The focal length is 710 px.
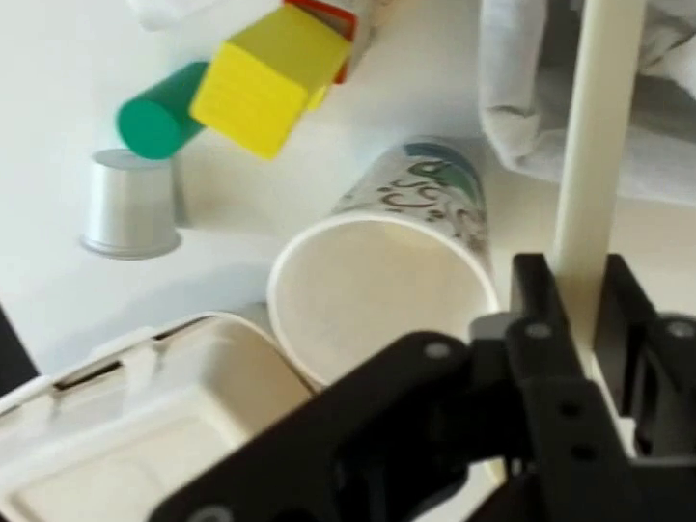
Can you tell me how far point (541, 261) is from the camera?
157 millimetres

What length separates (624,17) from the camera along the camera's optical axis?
0.141 meters

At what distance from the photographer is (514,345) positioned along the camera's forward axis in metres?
0.122

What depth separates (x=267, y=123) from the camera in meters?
0.234

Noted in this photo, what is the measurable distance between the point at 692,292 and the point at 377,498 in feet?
1.017

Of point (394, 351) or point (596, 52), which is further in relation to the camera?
point (596, 52)

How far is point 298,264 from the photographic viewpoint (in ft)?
0.908

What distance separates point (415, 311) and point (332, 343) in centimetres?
4.8

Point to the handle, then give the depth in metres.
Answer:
[599, 116], 0.145 metres

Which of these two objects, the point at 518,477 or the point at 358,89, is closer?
the point at 518,477

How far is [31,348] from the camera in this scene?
19.85 inches

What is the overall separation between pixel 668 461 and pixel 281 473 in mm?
52

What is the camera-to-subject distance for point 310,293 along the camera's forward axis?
0.297m

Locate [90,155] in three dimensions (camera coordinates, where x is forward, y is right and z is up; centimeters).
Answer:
(41.2, -14.1, 5.9)

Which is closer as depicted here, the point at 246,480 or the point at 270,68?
the point at 246,480

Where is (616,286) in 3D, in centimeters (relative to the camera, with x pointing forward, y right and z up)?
(14.5, 5.7, -0.5)

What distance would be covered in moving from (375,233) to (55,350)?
0.280 metres

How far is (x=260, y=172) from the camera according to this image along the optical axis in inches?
15.27
